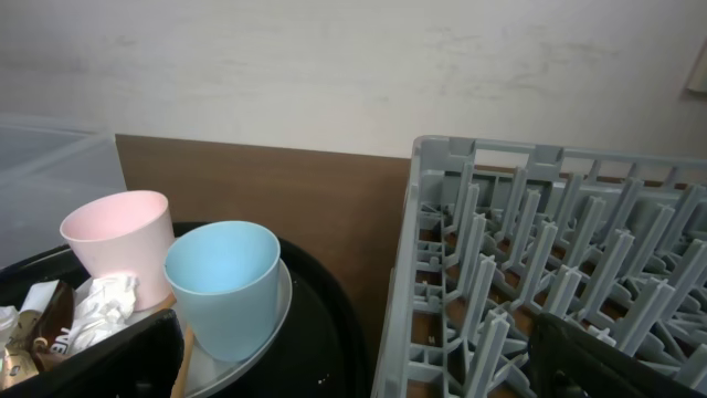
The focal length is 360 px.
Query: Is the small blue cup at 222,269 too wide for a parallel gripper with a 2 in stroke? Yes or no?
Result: Yes
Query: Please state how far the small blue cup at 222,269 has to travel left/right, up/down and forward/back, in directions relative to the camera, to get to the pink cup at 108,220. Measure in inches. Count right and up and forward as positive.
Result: -4.3, 1.4, 1.1
